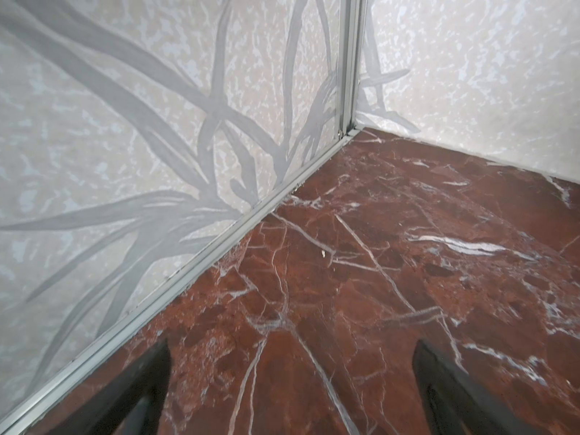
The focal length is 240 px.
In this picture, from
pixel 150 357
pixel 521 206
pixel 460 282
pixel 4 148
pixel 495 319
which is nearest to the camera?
pixel 150 357

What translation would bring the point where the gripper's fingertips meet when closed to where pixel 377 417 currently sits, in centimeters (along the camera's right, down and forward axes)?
(6.5, 8.9, 8.8)

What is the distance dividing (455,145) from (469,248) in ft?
0.786

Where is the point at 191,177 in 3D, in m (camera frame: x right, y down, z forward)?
(-0.127, -0.049, 0.314)

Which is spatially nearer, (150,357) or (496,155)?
(150,357)

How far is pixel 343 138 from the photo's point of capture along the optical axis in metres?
0.492

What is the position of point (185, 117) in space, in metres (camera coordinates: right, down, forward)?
(-0.121, -0.108, 0.283)

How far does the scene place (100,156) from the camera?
23.6 centimetres

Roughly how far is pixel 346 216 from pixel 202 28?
26.1 centimetres

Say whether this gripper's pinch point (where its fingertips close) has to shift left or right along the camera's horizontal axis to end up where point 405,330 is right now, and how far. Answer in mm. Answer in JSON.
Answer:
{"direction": "right", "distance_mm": 105}

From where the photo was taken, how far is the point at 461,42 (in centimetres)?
35.5

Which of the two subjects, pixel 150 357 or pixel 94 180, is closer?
pixel 150 357

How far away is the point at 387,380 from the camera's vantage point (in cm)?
19.7

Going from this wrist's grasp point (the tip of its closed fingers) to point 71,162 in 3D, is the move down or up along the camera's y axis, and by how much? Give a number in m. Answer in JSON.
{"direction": "up", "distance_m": 0.097}

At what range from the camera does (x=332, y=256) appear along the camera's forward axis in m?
0.283

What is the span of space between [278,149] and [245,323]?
275 millimetres

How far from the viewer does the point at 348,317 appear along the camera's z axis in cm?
23.4

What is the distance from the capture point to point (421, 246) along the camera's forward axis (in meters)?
0.280

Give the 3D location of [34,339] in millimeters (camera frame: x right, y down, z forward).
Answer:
(-254, 113, 243)

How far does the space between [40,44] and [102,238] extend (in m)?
0.163

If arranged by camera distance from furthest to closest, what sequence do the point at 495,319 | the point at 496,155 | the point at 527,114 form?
the point at 496,155 > the point at 527,114 > the point at 495,319

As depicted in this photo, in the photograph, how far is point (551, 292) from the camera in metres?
0.232

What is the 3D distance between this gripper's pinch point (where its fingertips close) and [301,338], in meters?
0.142

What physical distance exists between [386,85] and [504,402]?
1.476 feet

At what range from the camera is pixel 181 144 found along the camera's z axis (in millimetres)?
290

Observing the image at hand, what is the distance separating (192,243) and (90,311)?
13.0 cm

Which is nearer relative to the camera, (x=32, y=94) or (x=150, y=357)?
(x=150, y=357)
